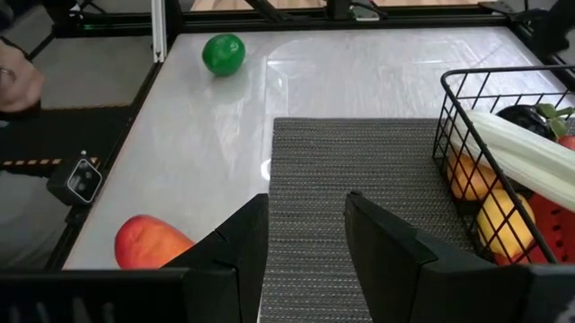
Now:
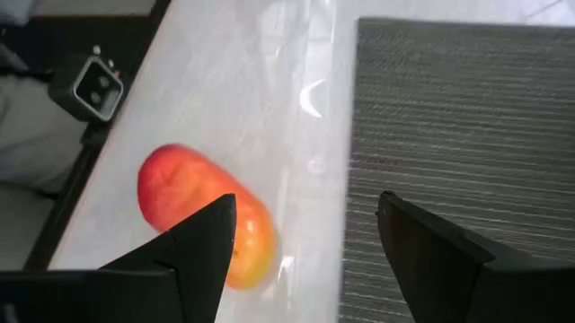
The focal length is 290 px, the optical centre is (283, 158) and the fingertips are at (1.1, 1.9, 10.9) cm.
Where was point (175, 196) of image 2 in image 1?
[142, 249]
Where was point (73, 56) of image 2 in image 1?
[68, 159]
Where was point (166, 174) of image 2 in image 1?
[136, 235]
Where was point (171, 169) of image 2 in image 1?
[139, 231]
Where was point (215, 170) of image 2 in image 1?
[171, 230]
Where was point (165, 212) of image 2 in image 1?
[135, 259]
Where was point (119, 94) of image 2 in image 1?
[98, 183]
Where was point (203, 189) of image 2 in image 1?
[162, 243]
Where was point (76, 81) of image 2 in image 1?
[69, 176]
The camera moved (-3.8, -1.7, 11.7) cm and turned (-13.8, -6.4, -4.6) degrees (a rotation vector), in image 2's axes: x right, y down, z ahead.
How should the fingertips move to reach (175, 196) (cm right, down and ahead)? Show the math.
Same point in image 1: (142, 249)
Lens distortion: small
With the camera's turn undone = (142, 249) rotated by (13.8, 6.4, 4.6) degrees = (181, 165)
Shift in y = 165 - 196 = -31 px
Pixels from centre = 165 - 158 = 7 px
Depth = (focal length * move down - pixels from centre * move ahead) / shift = (290 * (-1.7) - 7 * 11.7) / (-31) = (-493 - 81.9) / (-31) = -574.9 / (-31) = 18.5 cm
Right of the camera = (x - centre x) * depth / focal length = (175 - 283) * 18.5 / 290 = -6.9 cm
Down from the camera = (y - centre y) * depth / focal length = (196 - 158) * 18.5 / 290 = 2.4 cm
From the fingertips = (right, down, depth) - fingertips = (-6.9, 2.4, 18.5) - (1.1, 1.9, 10.9) = (-8.0, 0.5, 7.6) cm
If I closed now, would that point be between the fingertips? no
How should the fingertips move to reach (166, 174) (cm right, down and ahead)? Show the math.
Same point in image 1: (136, 235)
Lens distortion: small
With the camera's turn undone = (136, 235) rotated by (13.8, 6.4, 4.6) degrees = (176, 152)
Shift in y = 152 - 174 = -22 px
Pixels from centre = 152 - 158 = -6 px
Depth = (focal length * move down - pixels from centre * move ahead) / shift = (290 * (-1.7) - (-6) * 11.7) / (-22) = (-493 - (-70.2)) / (-22) = -422.8 / (-22) = 19.2 cm
Right of the camera = (x - centre x) * depth / focal length = (166 - 283) * 19.2 / 290 = -7.7 cm
Down from the camera = (y - centre y) * depth / focal length = (174 - 158) * 19.2 / 290 = 1.1 cm
From the fingertips = (right, down, depth) - fingertips = (-7.7, 1.1, 19.2) - (1.1, 1.9, 10.9) = (-8.8, -0.8, 8.3) cm
If I closed now, would that point be between the fingertips? no
